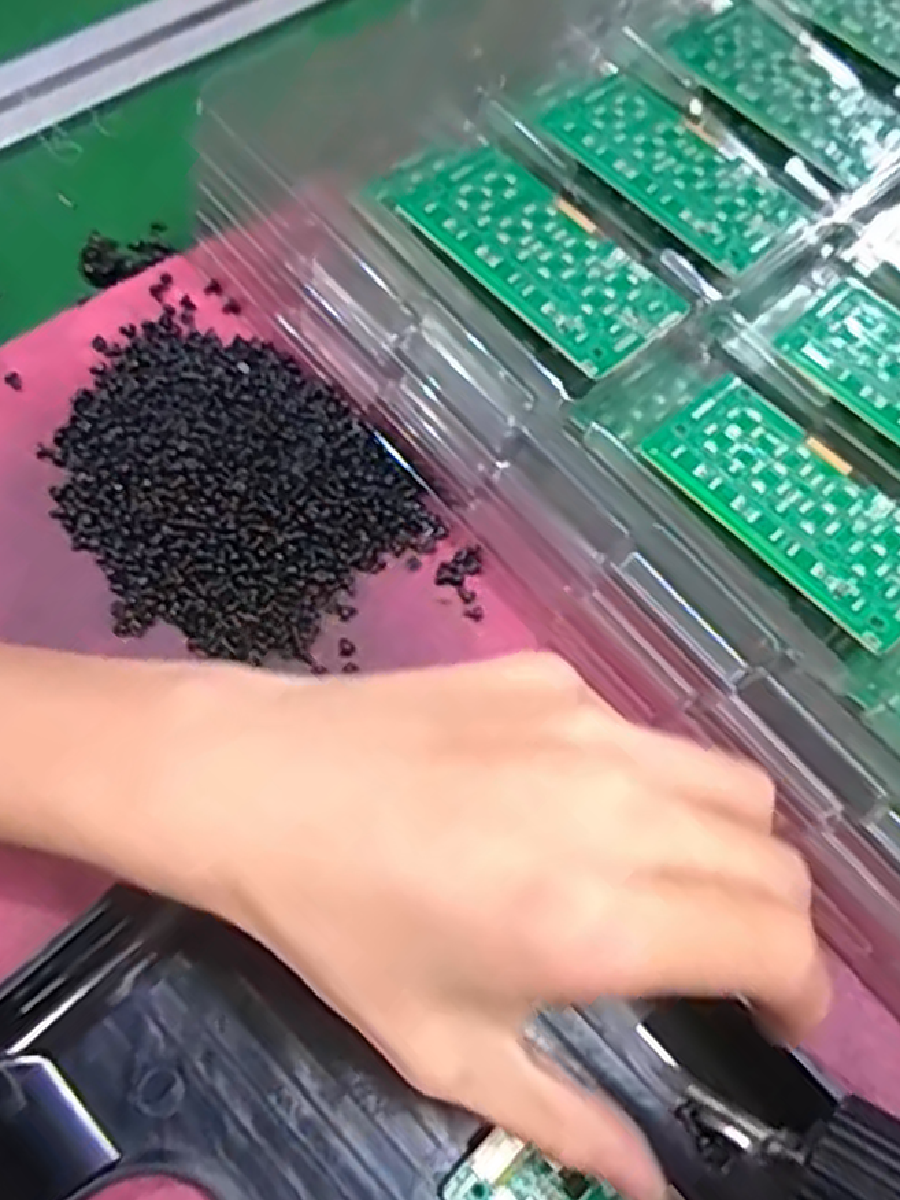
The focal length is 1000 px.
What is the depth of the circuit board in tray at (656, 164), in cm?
36.3
